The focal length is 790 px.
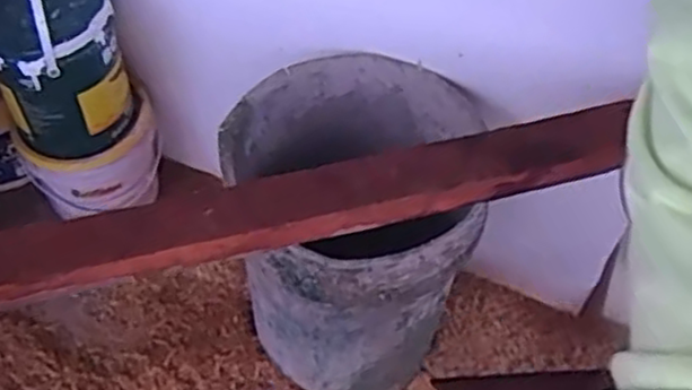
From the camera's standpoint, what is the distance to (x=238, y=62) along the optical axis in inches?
50.97

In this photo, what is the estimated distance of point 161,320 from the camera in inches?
45.13

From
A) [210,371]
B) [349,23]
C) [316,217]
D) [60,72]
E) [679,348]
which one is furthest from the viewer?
[349,23]

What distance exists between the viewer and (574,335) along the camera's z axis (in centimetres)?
117.8

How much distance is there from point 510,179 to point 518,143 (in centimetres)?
3.4

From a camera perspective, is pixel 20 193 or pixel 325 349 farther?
pixel 20 193

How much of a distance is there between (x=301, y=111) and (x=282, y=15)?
33.2 centimetres

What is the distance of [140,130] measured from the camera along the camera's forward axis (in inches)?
44.46

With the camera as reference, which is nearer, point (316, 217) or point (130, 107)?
point (316, 217)

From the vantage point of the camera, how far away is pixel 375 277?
79.2 centimetres

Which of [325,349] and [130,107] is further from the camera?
[130,107]

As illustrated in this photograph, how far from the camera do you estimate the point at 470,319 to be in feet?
3.860

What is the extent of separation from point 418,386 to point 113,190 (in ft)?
1.711

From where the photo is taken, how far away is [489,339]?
3.824ft

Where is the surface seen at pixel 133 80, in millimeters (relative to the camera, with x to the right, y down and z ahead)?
(-320, -172, 1181)

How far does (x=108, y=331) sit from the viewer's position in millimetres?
1133

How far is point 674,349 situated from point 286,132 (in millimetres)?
734

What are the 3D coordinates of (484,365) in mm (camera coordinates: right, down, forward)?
(198, 243, 1146)

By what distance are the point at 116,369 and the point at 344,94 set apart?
1.632ft

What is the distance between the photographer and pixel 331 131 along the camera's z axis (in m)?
1.009

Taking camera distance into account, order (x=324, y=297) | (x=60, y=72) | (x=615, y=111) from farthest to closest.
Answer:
(x=60, y=72) → (x=324, y=297) → (x=615, y=111)

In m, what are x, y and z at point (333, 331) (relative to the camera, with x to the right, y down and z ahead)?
(-0.014, 0.156, 0.908)
